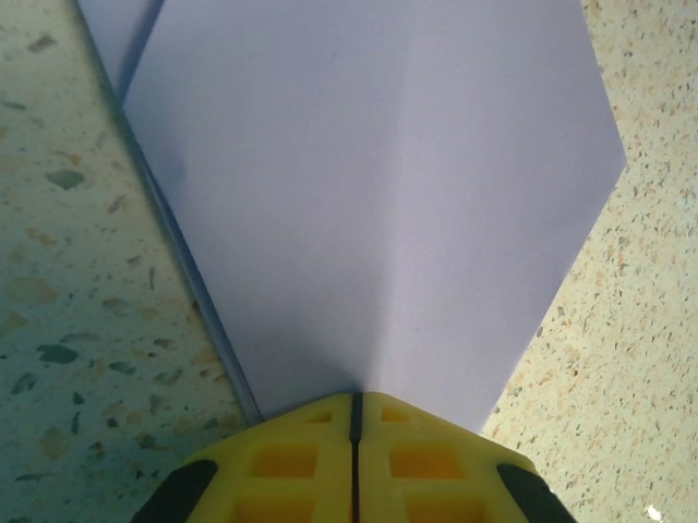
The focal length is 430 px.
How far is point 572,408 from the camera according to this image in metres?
0.14

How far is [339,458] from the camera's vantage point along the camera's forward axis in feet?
0.21

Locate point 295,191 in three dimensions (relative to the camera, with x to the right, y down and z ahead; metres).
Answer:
(-0.010, -0.013, 0.077)

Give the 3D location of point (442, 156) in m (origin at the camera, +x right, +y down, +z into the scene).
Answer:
(0.020, -0.023, 0.092)

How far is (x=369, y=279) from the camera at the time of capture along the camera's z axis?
0.09 metres

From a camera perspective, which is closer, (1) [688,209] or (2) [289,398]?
(2) [289,398]

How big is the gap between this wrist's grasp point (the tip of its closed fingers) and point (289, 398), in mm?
17

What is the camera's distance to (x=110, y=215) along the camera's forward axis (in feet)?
0.21

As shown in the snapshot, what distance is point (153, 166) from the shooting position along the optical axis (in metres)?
0.07

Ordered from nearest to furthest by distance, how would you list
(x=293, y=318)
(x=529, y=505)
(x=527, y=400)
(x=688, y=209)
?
1. (x=529, y=505)
2. (x=293, y=318)
3. (x=527, y=400)
4. (x=688, y=209)

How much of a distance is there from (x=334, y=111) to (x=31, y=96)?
0.05 metres

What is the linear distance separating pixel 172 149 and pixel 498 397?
0.341 ft

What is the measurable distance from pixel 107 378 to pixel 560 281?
0.376ft

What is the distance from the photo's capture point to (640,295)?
147 mm

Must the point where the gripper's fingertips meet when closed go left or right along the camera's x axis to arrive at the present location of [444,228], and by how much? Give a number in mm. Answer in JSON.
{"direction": "right", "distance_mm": 20}

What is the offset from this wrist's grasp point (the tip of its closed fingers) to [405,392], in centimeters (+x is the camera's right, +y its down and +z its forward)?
(1.2, -0.3, 0.7)

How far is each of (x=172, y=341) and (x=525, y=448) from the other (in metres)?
0.11

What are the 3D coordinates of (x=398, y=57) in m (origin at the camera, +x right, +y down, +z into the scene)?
(0.010, -0.040, 0.082)

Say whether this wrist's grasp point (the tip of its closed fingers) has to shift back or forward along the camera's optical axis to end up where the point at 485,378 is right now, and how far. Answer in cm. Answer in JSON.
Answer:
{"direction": "forward", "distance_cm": 2.1}

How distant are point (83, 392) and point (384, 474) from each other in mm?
49

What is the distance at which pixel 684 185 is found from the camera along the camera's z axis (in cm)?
14.7

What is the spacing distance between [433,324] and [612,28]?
0.09 m

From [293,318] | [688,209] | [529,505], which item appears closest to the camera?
[529,505]

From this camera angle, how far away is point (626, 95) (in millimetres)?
121

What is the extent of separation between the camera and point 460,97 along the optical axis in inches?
3.60

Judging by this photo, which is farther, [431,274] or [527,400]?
[527,400]
